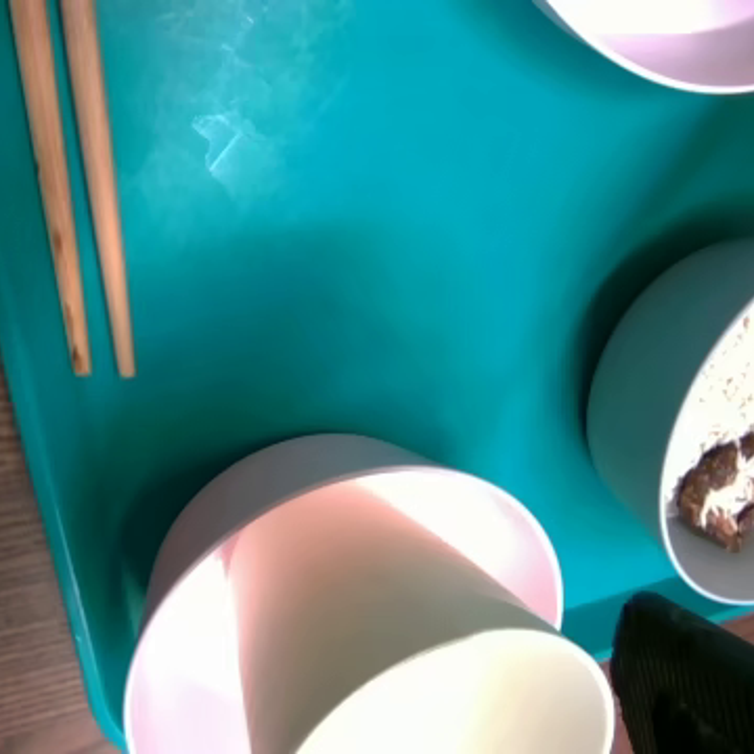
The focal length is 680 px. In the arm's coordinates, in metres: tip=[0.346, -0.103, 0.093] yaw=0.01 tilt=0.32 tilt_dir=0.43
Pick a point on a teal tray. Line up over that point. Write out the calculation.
Teal tray: at (417, 187)
Going straight down, the gripper lands at: (183, 388)
Offset right in the picture ~ 0.067 m
Offset up in the picture ~ 0.052 m
Picture right, in the arm's axes = (cos(yaw), sin(yaw)) = (cos(0.01), sin(0.01)) = (1.000, 0.010)
Picture up, in the arm's axes = (-sin(yaw), cos(yaw)) = (-0.010, 1.000)
Move = offset right * picture right + offset up * picture up = 0.067 * (1.000, 0.010) + 0.052 * (-0.010, 1.000) = (0.066, 0.053) m
New position = tip + move = (0.346, -0.103) + (0.066, 0.053) = (0.412, -0.050) m
Distance to move = sqrt(0.066**2 + 0.053**2) = 0.085 m
Already lined up (within 0.02 m)? 0.085 >= 0.02, so no
